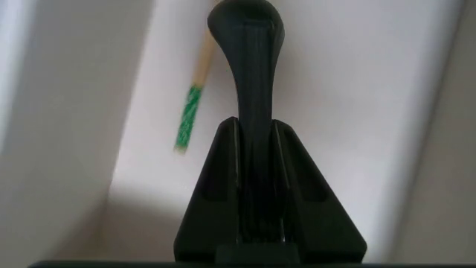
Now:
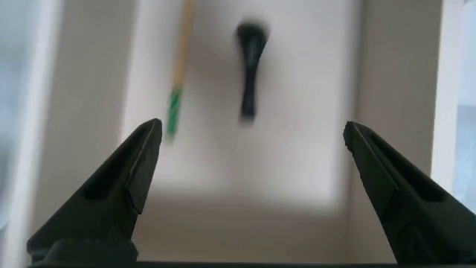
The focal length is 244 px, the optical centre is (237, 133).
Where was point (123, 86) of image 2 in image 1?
[132, 76]
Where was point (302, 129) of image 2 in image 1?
[346, 154]
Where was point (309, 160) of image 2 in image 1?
[349, 193]
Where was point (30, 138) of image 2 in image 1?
out of view
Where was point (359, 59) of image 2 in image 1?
[440, 75]
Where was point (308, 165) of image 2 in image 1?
[347, 199]
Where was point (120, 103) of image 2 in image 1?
[128, 97]
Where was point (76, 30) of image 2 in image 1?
out of view
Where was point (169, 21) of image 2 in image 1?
out of view
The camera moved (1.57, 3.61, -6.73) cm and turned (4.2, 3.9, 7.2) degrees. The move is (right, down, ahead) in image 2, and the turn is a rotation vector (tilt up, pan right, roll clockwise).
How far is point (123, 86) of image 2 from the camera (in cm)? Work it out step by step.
In image 1: (132, 76)
Lens distortion: small
Corrected for the turn = (132, 76) rotated by (-4.2, -3.9, -7.2) degrees = (108, 108)
Parallax in y = 108 − 86 = 22 px
Pixels from centre = 108 − 133 = -25 px
Depth = (focal length × move down − pixels from centre × move ahead) ÷ parallax = (244 × 3.61 − (-25) × (-6.73)) ÷ 22 = (880.84 − 168.25) ÷ 22 = 712.59 ÷ 22 = 32.4 cm
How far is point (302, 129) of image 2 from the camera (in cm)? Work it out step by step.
In image 1: (346, 154)
Lens distortion: small
Corrected for the turn = (346, 154) rotated by (-4.2, -3.9, -7.2) degrees = (330, 159)
Parallax in y = 159 − 129 = 30 px
Pixels from centre = 159 − 133 = 26 px
Depth = (focal length × move down − pixels from centre × move ahead) ÷ parallax = (244 × 3.61 − 26 × (-6.73)) ÷ 30 = (880.84 − (-174.98)) ÷ 30 = 1055.82 ÷ 30 = 35.2 cm
